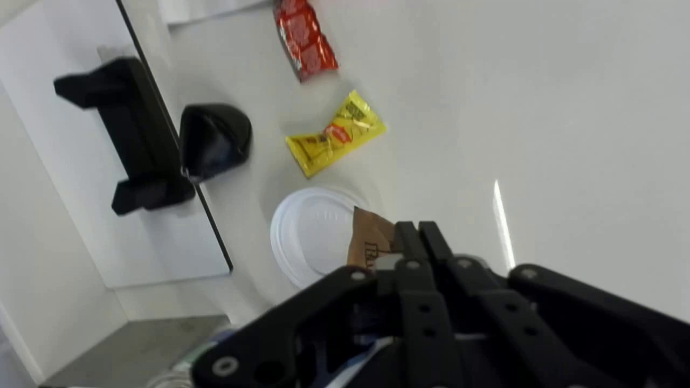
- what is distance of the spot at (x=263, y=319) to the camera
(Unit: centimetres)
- 10.0 centimetres
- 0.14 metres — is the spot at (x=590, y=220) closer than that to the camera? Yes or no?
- no
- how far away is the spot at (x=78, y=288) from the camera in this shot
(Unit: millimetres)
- 480 millimetres
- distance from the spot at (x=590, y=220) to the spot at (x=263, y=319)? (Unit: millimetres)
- 243 millimetres
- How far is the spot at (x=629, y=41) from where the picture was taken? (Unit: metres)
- 0.224 metres
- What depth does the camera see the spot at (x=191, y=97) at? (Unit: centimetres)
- 34.7 centimetres
